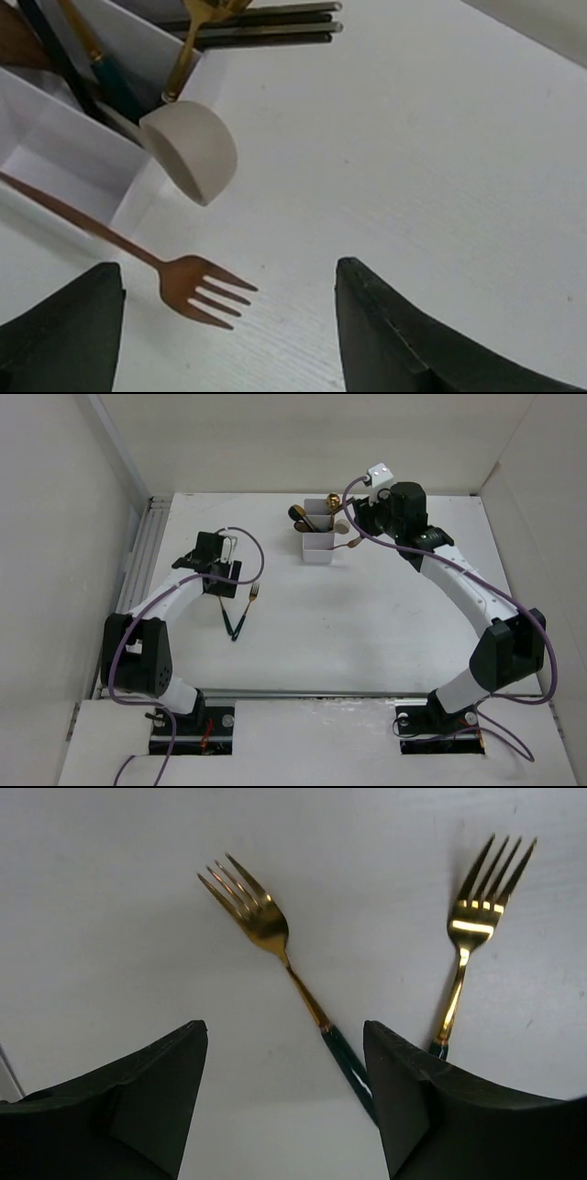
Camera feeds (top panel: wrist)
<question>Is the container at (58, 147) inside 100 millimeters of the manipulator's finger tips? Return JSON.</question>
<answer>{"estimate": false}</answer>
